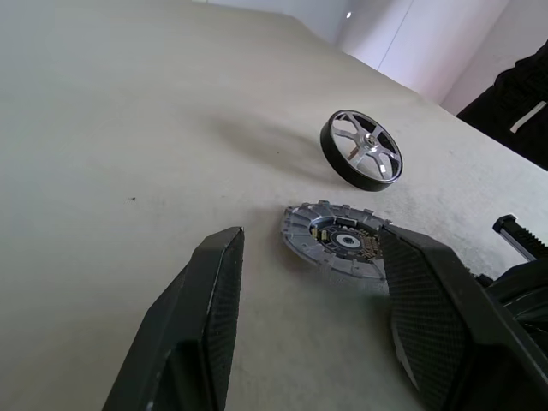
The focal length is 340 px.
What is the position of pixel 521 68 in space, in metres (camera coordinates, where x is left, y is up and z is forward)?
(-0.594, 0.332, 0.795)

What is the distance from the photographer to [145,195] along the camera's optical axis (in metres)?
0.189

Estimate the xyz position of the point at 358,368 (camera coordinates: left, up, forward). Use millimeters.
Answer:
(-37, -71, 147)

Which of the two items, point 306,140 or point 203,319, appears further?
point 306,140

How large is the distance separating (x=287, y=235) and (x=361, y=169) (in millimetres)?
134

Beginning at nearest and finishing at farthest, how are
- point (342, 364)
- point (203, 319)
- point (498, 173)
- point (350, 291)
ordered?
1. point (203, 319)
2. point (342, 364)
3. point (350, 291)
4. point (498, 173)

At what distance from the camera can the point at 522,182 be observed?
38.7 cm

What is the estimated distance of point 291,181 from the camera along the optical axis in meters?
0.243

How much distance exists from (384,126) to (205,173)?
0.244m

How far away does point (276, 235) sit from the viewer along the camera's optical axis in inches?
7.71

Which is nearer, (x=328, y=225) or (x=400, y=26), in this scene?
(x=328, y=225)

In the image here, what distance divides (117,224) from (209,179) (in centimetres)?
6.7

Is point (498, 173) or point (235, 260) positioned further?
point (498, 173)

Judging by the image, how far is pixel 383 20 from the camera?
2.968ft

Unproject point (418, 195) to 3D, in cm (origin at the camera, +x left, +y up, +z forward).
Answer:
(-12.2, 0.9, 28.2)

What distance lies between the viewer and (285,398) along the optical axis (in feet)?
0.417

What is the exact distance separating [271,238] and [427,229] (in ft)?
0.417

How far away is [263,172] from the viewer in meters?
0.241

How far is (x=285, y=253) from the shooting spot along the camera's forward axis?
188 millimetres

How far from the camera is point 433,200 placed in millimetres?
283

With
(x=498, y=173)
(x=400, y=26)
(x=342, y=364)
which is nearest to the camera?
(x=342, y=364)

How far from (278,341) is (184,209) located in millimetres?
89

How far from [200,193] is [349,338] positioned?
0.115 meters
